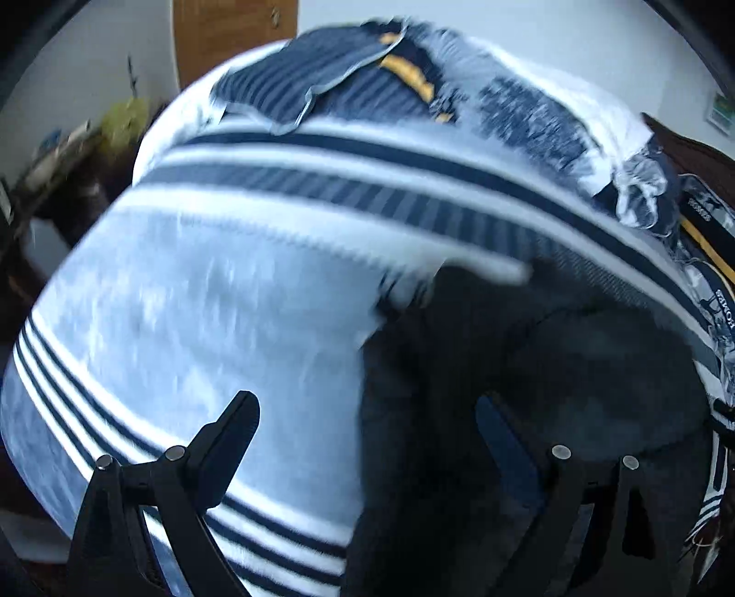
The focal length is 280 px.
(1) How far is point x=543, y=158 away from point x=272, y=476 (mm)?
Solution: I'd say 842 mm.
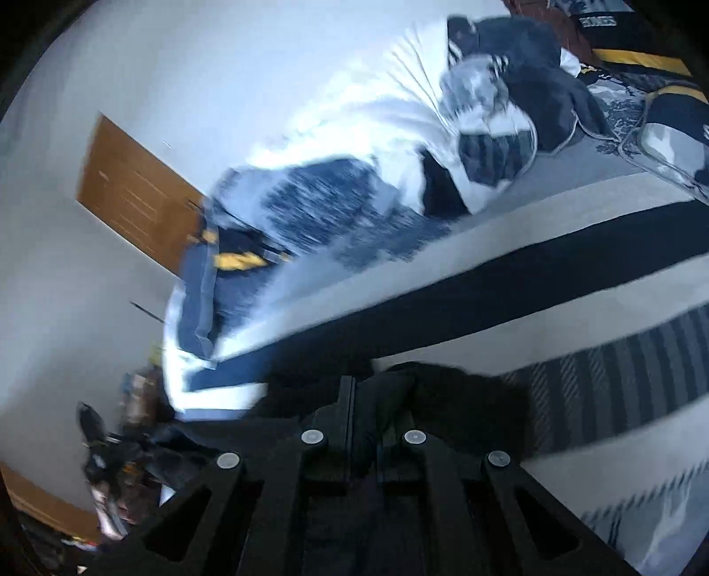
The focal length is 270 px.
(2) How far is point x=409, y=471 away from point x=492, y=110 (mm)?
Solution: I'd say 474 mm.
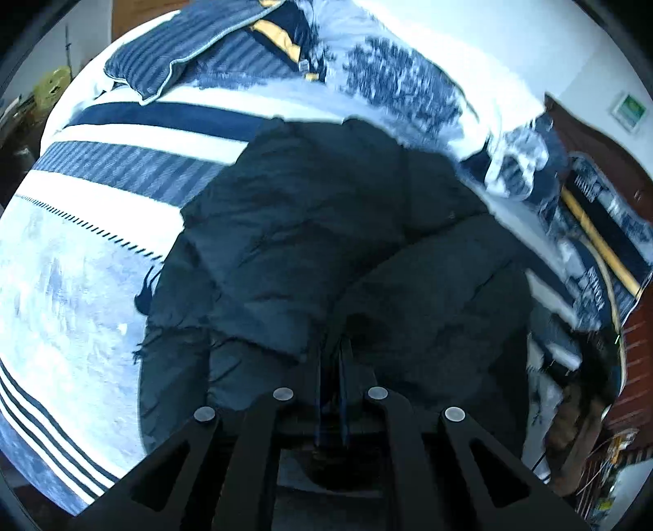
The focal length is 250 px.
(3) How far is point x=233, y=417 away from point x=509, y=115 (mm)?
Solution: I'd say 892 mm.
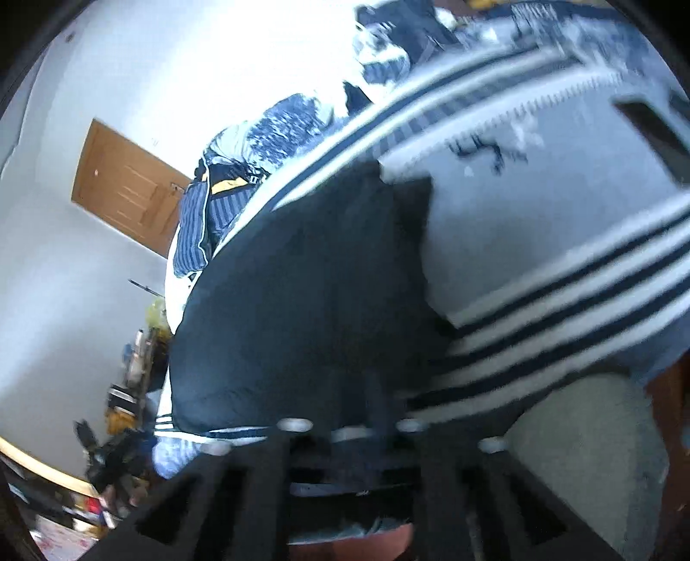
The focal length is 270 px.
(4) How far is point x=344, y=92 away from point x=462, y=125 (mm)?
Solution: I'd say 520 mm.
